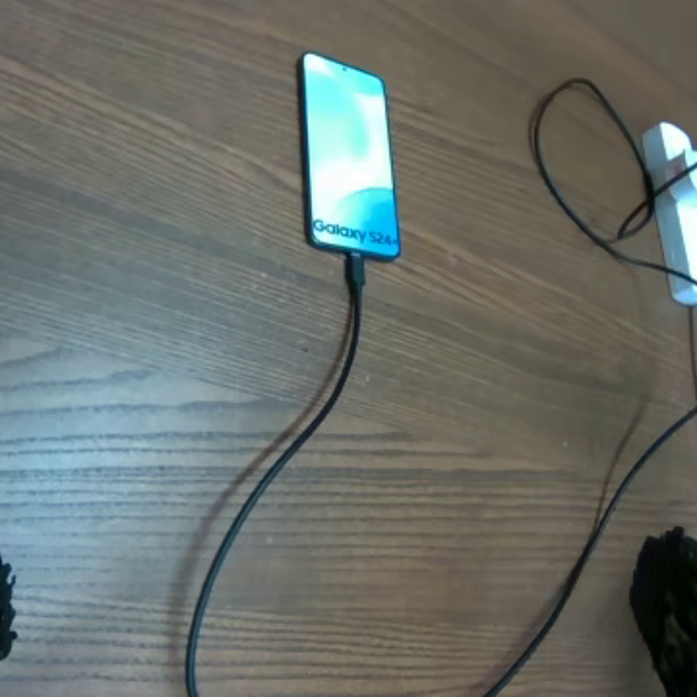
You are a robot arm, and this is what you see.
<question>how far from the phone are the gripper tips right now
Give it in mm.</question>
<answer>431 mm</answer>
